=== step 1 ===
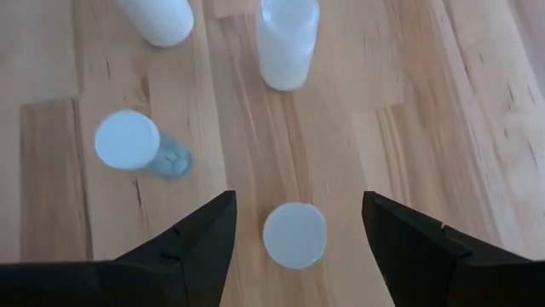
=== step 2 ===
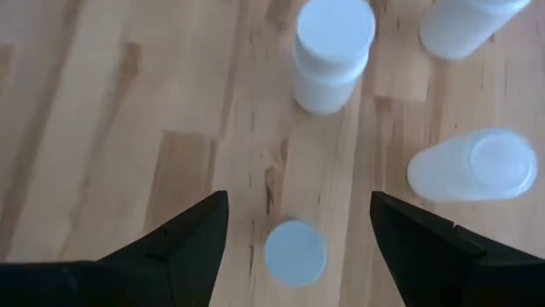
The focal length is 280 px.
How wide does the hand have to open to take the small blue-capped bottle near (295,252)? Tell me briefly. Close to 2.5 cm.
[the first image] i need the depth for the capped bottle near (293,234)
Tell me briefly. About 11.1 cm.
